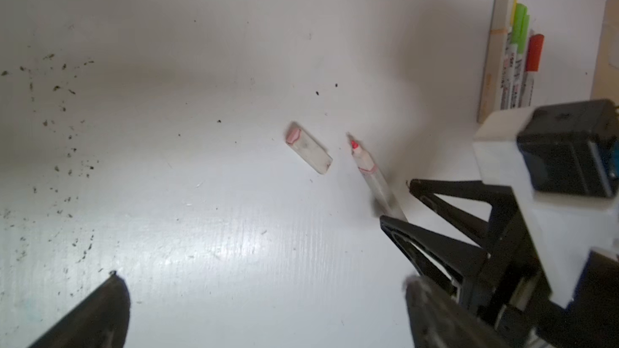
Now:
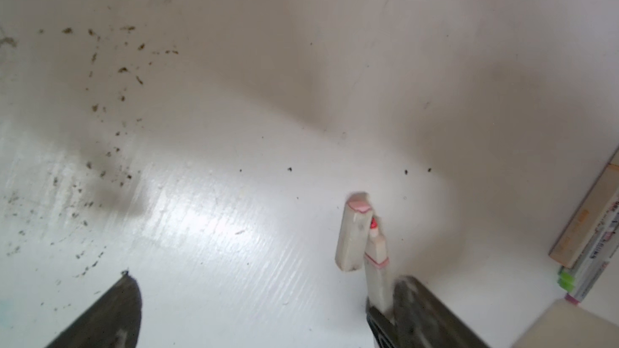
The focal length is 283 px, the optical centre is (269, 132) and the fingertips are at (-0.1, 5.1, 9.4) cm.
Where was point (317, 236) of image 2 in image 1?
[268, 168]
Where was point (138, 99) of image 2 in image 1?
[76, 106]
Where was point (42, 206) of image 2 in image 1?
[31, 213]
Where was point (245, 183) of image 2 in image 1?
[188, 144]
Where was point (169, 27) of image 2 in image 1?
[79, 45]
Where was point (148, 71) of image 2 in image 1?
[76, 82]
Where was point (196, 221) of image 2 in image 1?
[160, 186]
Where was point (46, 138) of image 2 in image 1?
[16, 158]
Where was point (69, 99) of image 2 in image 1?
[23, 123]
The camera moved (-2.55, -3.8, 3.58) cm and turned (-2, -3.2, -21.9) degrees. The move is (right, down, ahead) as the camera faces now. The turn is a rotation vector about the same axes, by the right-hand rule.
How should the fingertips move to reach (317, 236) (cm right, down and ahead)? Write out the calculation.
Match in image 1: (268, 168)
Lens distortion: small
With the camera's turn undone = (268, 168) rotated by (2, 3.2, 21.9) degrees = (272, 158)
Parallax in y = 158 - 236 = -78 px
Pixels from centre = 158 - 132 = 26 px
Depth = (focal length × move down - pixels from centre × move ahead) / parallax = (283 × (-3.8) - 26 × 3.58) / (-78) = (-1075.4 - 93.08) / (-78) = -1168.48 / (-78) = 15.0 cm
Right of the camera ≈ 2.6 cm
Down from the camera ≈ 5.2 cm
From the fingertips = (right, down, depth) - fingertips = (2.6, 5.2, 15.0) - (-0.1, 5.1, 9.4) = (2.7, 0.1, 5.6) cm
Is that point where the fingertips would close? no
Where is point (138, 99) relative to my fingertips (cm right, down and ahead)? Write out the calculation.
Match in image 1: (76, 106)
Lens distortion: small
With the camera's turn undone = (76, 106) rotated by (2, 3.2, 21.9) degrees = (121, 32)
Parallax in y = 32 - 99 = -67 px
Pixels from centre = 32 - 132 = -100 px
Depth = (focal length × move down - pixels from centre × move ahead) / parallax = (283 × (-3.8) - (-100) × 3.58) / (-67) = (-1075.4 - (-358)) / (-67) = -717.4 / (-67) = 10.7 cm
Right of the camera = (x - centre x) × depth / focal length = (138 - 269) × 10.7 / 283 = -5.0 cm
Down from the camera = (y - centre y) × depth / focal length = (99 - 132) × 10.7 / 283 = -1.2 cm
From the fingertips = (right, down, depth) - fingertips = (-5.0, -1.2, 10.7) - (-0.1, 5.1, 9.4) = (-4.9, -6.3, 1.3) cm
Is that point where the fingertips would close? no
